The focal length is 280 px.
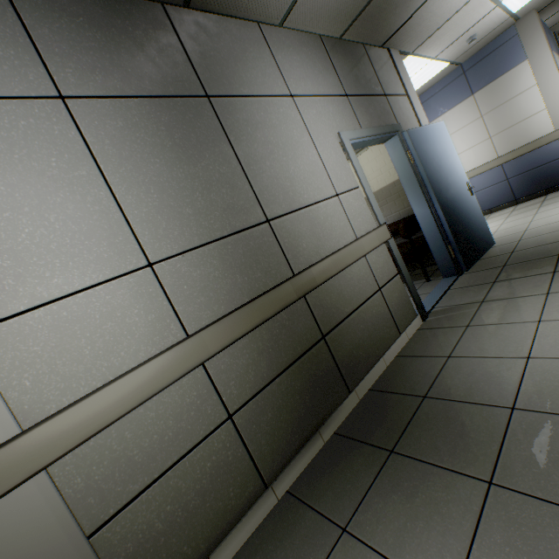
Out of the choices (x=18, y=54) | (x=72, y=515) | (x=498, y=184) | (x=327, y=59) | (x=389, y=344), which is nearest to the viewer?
(x=72, y=515)

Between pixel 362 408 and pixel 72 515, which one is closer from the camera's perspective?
pixel 72 515

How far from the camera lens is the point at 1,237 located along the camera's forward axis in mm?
1250

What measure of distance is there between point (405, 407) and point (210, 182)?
2.06 meters

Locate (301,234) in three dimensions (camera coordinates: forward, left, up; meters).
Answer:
(2.30, -0.18, 0.37)

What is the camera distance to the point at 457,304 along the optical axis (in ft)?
10.0

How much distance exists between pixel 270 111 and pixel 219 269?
152 centimetres

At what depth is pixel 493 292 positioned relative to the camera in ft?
9.61

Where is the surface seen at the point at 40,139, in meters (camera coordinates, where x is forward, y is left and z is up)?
(1.41, 1.21, 0.71)

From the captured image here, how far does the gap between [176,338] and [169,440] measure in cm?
52

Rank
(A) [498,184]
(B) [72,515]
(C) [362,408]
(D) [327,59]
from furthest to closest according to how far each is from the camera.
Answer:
(A) [498,184] → (D) [327,59] → (C) [362,408] → (B) [72,515]

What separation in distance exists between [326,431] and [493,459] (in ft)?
3.23

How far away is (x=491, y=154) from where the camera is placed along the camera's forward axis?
6.26 metres

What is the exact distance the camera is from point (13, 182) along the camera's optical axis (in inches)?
51.7

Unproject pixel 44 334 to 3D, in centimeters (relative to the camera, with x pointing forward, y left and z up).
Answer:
(126, 106, -25)

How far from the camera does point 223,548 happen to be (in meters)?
1.48

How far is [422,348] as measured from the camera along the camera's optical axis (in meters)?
2.54

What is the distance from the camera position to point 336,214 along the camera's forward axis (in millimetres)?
2611

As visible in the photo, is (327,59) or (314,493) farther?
(327,59)

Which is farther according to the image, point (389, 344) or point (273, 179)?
point (389, 344)

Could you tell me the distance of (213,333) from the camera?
5.43ft

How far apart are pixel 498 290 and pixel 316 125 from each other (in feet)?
8.26

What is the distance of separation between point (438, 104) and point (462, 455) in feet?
25.3
